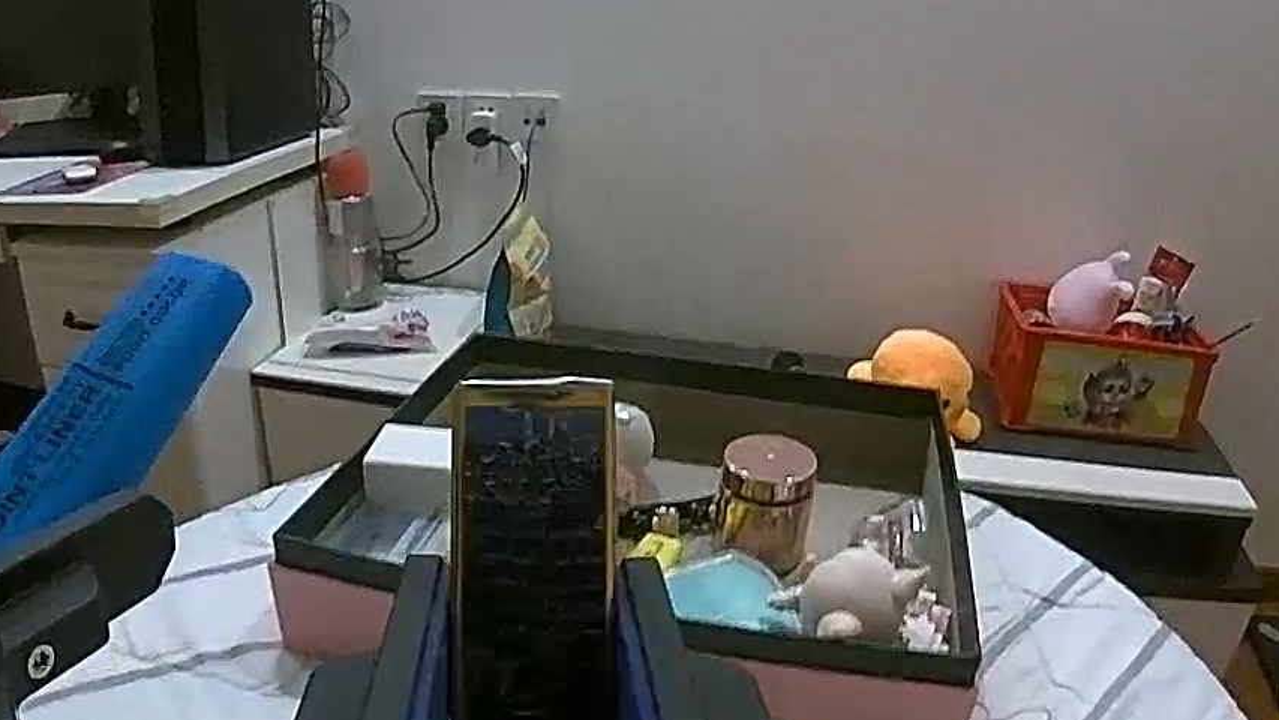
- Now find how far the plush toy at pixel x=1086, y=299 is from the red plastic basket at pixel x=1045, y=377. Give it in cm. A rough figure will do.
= 13
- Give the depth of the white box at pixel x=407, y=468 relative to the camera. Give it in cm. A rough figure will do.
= 41
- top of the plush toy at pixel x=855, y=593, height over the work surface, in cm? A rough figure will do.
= 7
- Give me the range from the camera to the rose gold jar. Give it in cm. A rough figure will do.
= 40
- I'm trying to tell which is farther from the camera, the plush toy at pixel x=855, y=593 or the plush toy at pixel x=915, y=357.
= plush toy at pixel x=915, y=357
